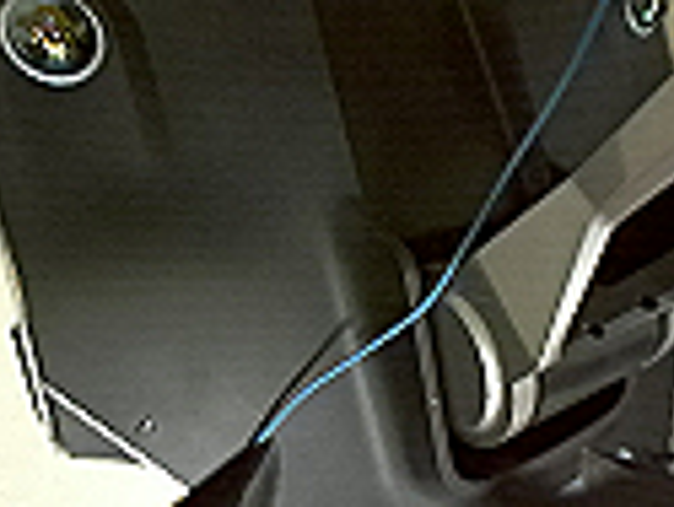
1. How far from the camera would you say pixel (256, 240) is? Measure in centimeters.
About 32.3 cm from the camera.
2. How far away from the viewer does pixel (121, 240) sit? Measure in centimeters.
It's 29.8 cm away.
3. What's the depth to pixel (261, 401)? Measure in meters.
That's 0.314 m.
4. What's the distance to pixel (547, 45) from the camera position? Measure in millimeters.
I'd say 448 mm.
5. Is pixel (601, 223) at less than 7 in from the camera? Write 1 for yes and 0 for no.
0
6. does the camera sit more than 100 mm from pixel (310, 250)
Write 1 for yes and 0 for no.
1
